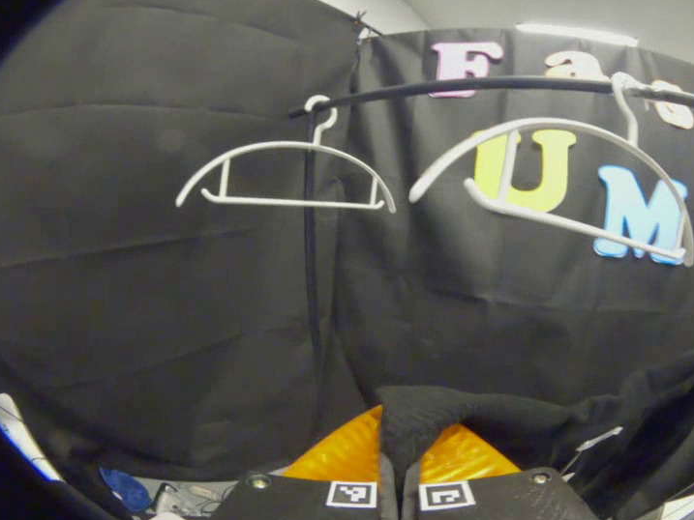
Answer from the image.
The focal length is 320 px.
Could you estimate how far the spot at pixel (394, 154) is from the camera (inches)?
40.6 in
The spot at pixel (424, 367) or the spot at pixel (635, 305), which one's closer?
the spot at pixel (635, 305)
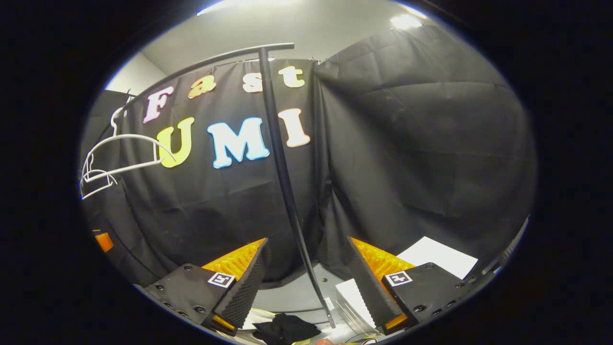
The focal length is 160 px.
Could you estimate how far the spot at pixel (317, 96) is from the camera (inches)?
41.9 in
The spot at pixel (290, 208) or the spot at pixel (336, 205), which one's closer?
the spot at pixel (290, 208)
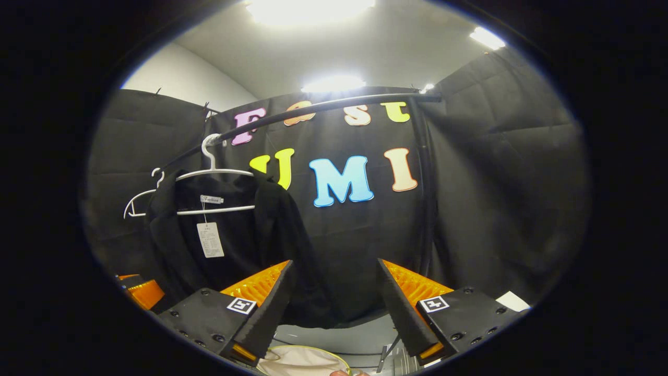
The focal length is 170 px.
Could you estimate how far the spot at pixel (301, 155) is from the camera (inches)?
39.5 in
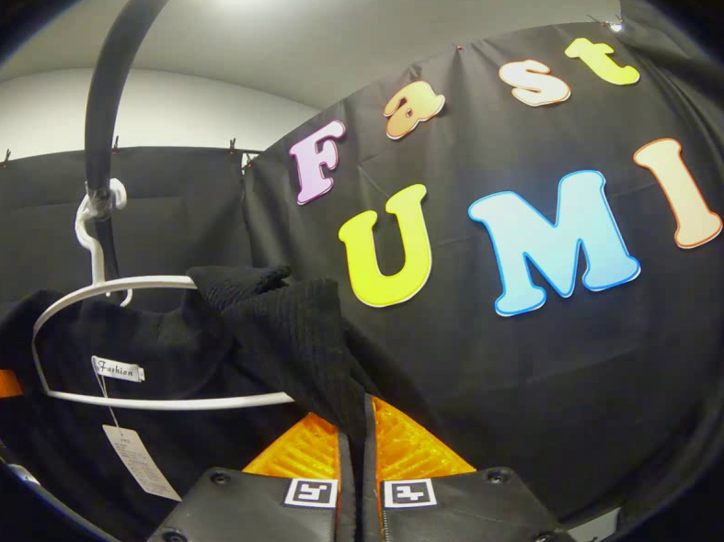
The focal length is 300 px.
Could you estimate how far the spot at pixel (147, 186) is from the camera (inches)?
48.4 in
